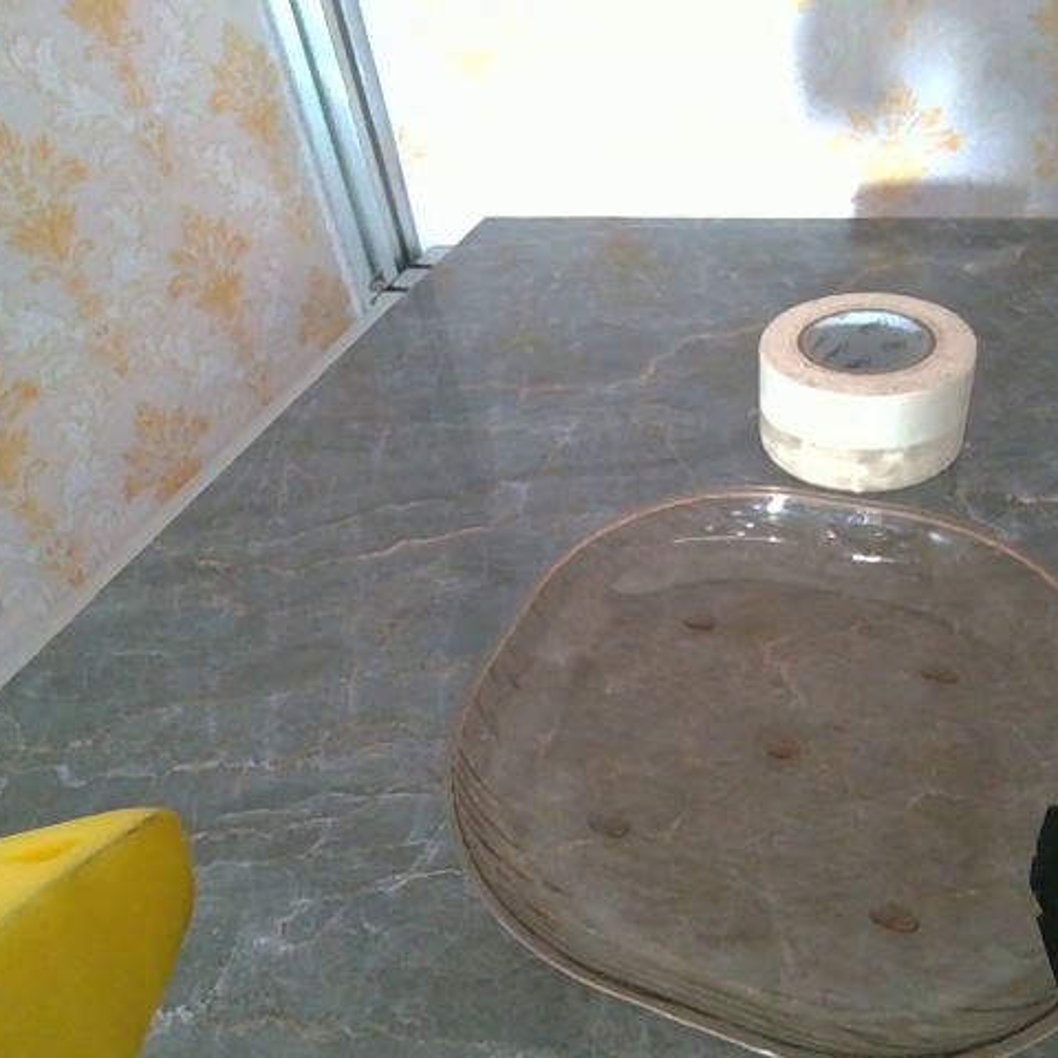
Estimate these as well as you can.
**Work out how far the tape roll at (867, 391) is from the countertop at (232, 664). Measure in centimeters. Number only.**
20.4

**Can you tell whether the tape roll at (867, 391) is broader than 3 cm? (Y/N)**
Y

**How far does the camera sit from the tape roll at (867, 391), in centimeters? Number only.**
25.6

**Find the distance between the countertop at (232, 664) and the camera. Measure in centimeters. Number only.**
25.4

